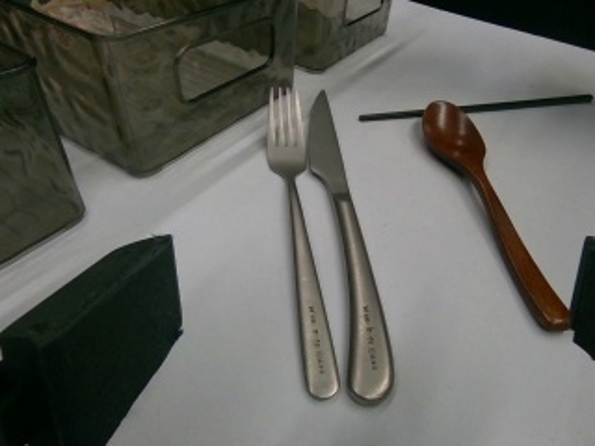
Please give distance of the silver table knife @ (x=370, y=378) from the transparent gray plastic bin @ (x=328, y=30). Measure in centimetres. Approximately 27.6 cm
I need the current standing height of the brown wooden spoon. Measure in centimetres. Approximately 2.0 cm
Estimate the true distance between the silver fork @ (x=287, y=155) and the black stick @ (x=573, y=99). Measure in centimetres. Approximately 27.9 cm
